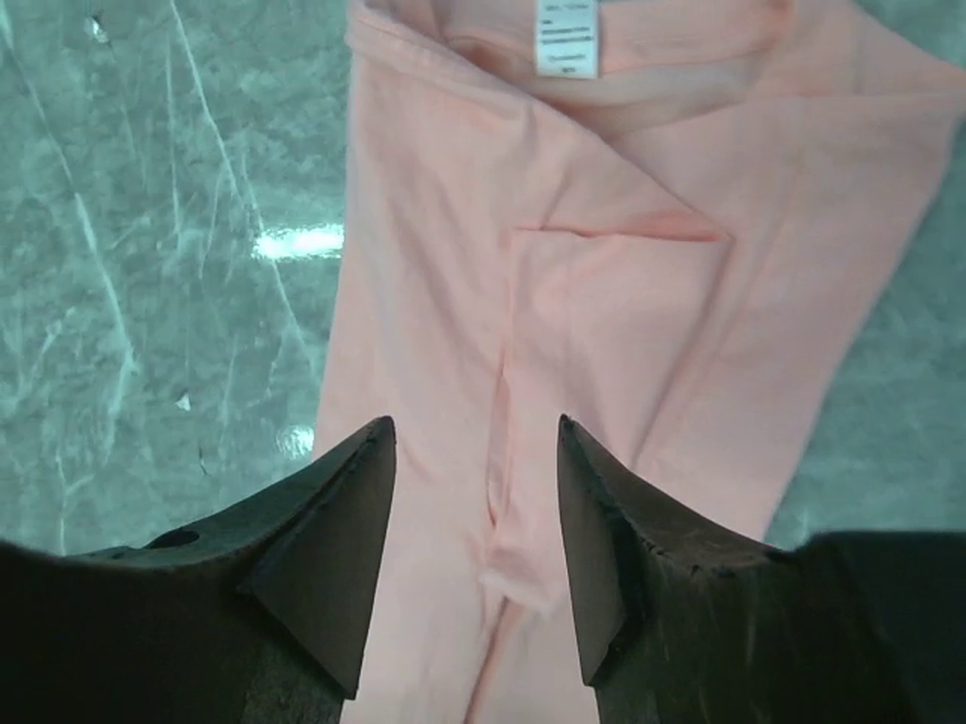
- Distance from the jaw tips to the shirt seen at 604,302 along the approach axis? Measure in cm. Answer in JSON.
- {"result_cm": 11.2}
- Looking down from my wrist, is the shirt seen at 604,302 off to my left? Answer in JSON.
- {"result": false}
